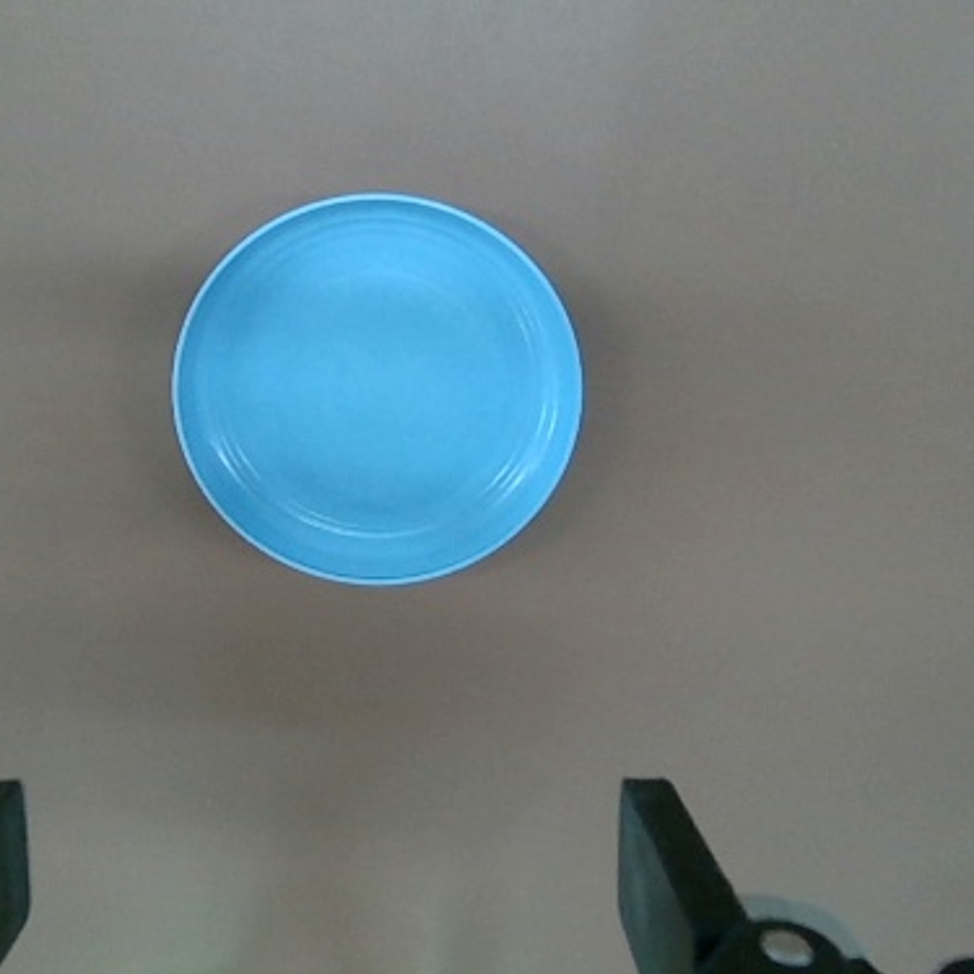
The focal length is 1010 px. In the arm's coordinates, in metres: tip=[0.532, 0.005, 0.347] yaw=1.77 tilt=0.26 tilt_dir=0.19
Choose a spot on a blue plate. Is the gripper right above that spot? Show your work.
Blue plate: at (377, 390)
Where the gripper would land: (367, 305)
Gap right in the picture ~ 0.003 m
Gap up in the picture ~ -0.044 m
Picture right, in the arm's axes = (cos(yaw), sin(yaw)) = (cos(1.77), sin(1.77)) = (-0.198, 0.980)
Picture up, in the arm's axes = (-sin(yaw), cos(yaw)) = (-0.980, -0.198)
Move = gap right * picture right + gap up * picture up = 0.003 * (-0.198, 0.980) + (-0.044) * (-0.980, -0.198) = (0.043, 0.012) m
New position = tip + move = (0.532, 0.005) + (0.043, 0.012) = (0.575, 0.017) m
Distance to move = sqrt(0.043**2 + 0.012**2) = 0.045 m
Lined up (within 0.02 m)? 0.045 >= 0.02, so no
